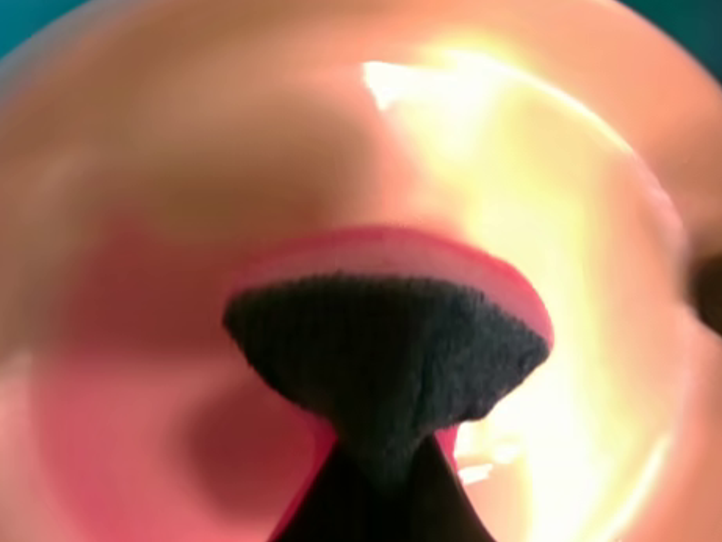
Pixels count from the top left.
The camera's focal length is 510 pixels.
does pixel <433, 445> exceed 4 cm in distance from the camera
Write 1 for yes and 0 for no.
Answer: 1
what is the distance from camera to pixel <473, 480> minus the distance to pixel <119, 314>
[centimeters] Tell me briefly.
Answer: By about 2.4 cm.
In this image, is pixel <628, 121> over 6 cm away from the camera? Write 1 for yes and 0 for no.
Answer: 1
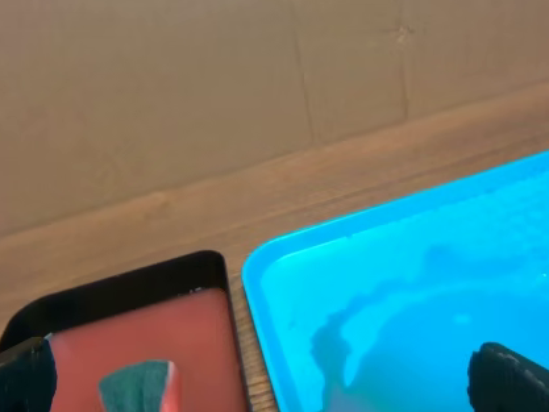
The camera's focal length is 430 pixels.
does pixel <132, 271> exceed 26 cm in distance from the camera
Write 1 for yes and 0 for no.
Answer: 1
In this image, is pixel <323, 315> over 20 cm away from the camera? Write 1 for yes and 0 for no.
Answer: 1
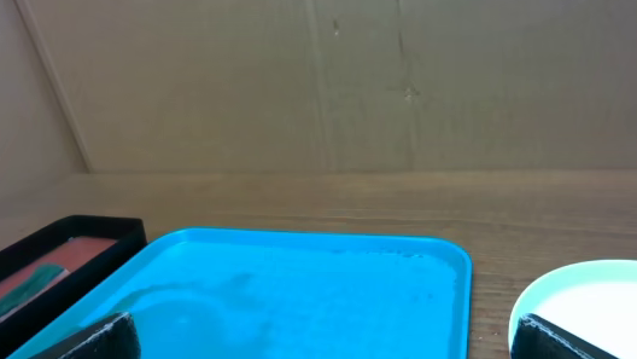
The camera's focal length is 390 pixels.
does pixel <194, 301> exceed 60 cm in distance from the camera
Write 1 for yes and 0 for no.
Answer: 0
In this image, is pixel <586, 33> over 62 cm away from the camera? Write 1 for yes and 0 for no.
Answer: 0
